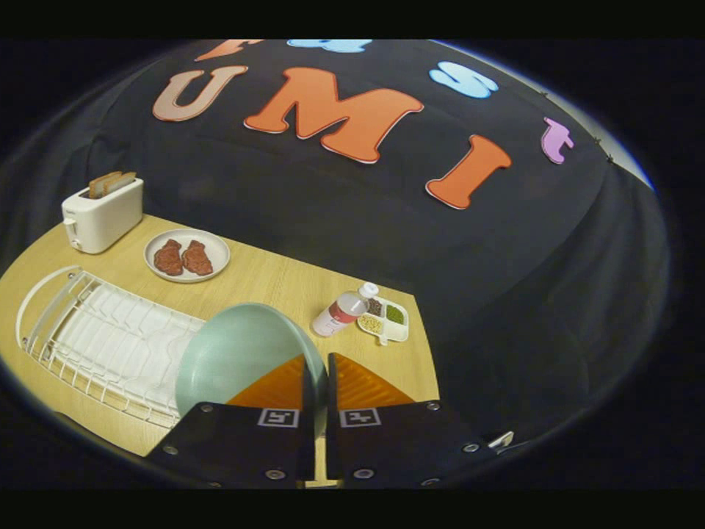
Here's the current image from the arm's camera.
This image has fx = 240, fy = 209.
Question: Looking at this photo, what's the depth of the surface at (391, 240)? Answer in millimeters.
Answer: 655

Question: How far off is the counter at (277, 283) from whoever took this picture? Answer in millimeters.
Answer: 545

Question: need distance the surface at (156, 350) to the counter at (277, 283)
Answer in millimeters.
Answer: 328

Question: i need the depth for the surface at (153, 158)
Answer in millimeters.
Answer: 409

Question: Tell me the distance from the viewpoint to the surface at (454, 159). Answer in millimeters.
Answer: 496

Question: At what distance from the camera does the surface at (192, 330) appear? Answer in millimeters.
Answer: 340

